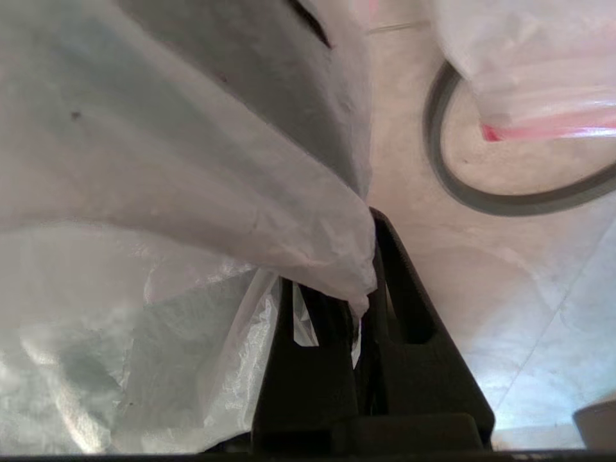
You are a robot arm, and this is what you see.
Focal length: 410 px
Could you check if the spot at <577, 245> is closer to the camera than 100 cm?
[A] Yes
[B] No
[A]

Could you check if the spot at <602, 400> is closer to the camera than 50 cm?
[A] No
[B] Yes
[A]

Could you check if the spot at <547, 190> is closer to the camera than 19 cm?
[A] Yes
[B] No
[B]

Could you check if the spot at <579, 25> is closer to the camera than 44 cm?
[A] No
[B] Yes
[B]

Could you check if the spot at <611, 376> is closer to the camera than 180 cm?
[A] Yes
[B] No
[A]

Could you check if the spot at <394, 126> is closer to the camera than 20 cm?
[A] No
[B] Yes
[A]

